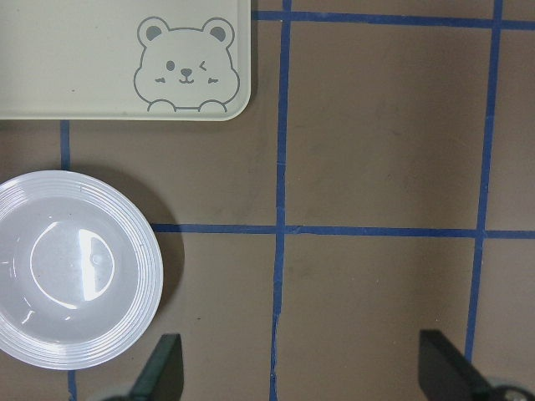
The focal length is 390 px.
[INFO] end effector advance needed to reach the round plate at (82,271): 0.284 m
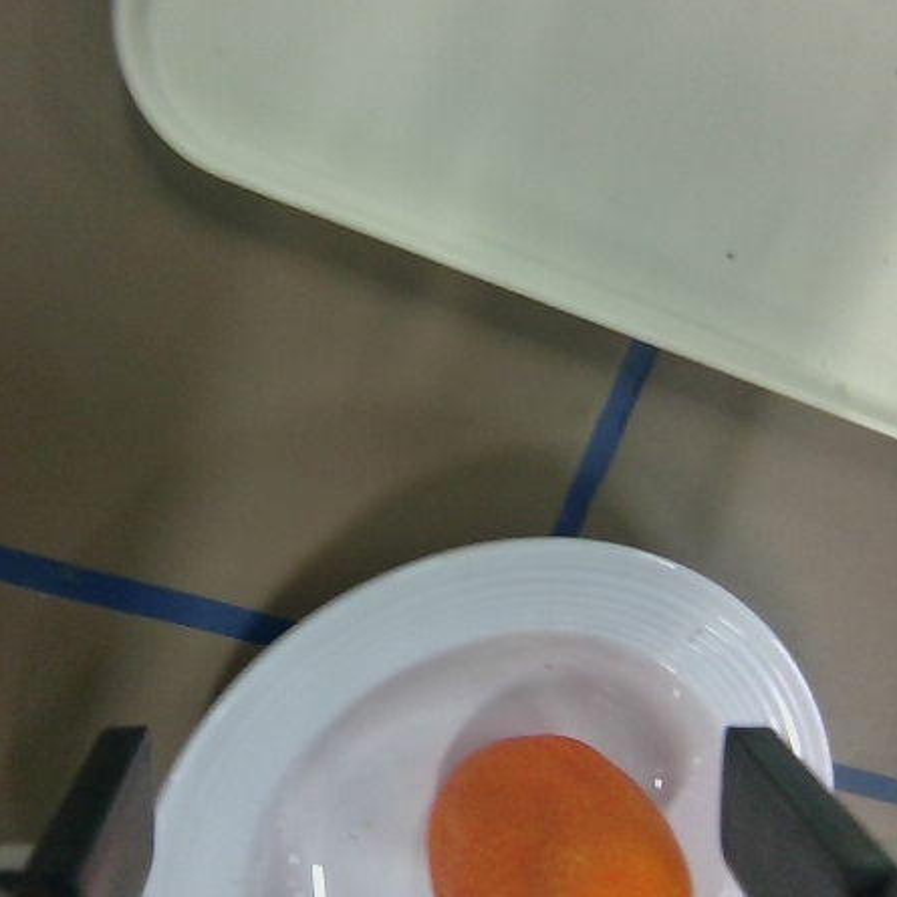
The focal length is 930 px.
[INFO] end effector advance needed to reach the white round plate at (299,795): 0.105 m
